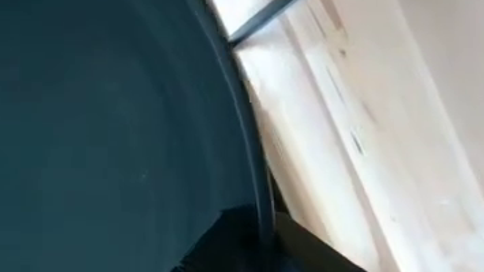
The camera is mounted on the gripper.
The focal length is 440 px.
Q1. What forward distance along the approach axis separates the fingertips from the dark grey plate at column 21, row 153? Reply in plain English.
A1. Measured along the approach axis, the fingertips are short of the dark grey plate at column 21, row 153 by 0.037 meters.

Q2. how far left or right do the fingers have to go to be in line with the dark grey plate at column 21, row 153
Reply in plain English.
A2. Relative to the jaws, the side-to-side position of the dark grey plate at column 21, row 153 is 0.074 meters to the left.

